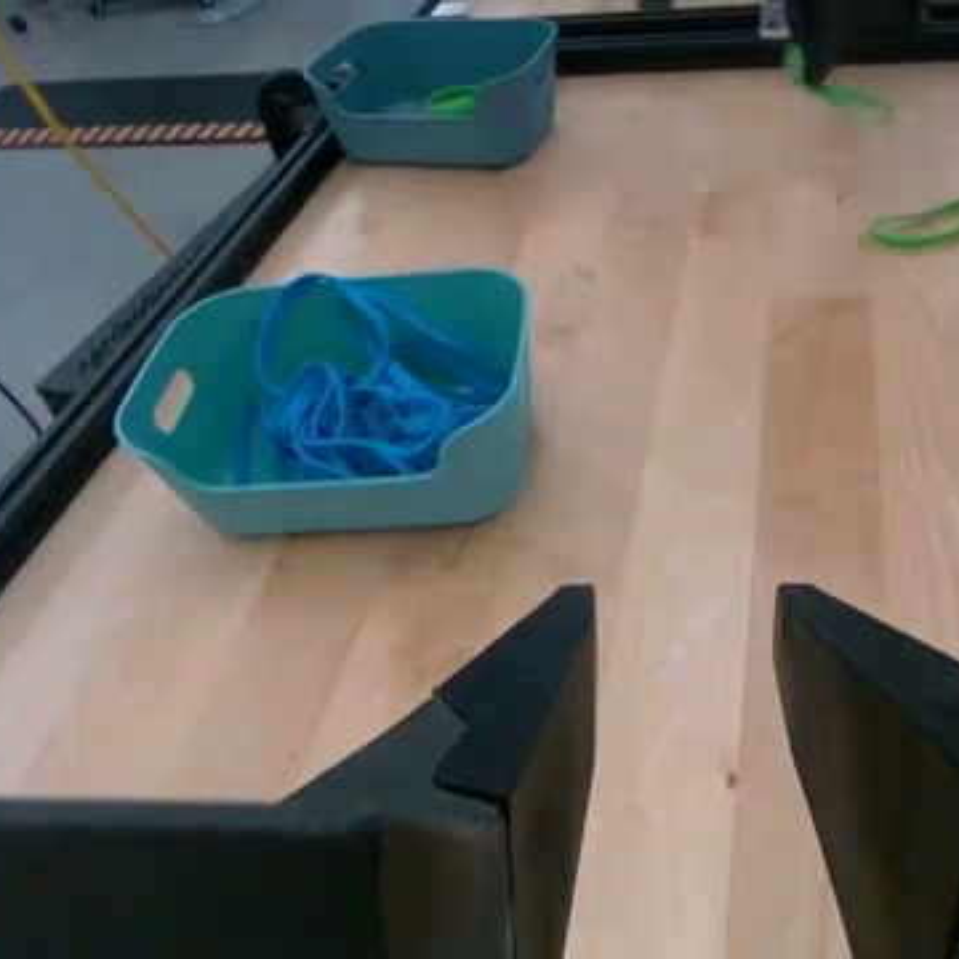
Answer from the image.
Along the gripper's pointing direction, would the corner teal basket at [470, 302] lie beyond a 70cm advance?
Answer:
Nope
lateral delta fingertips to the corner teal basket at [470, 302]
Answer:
7.1cm to the left
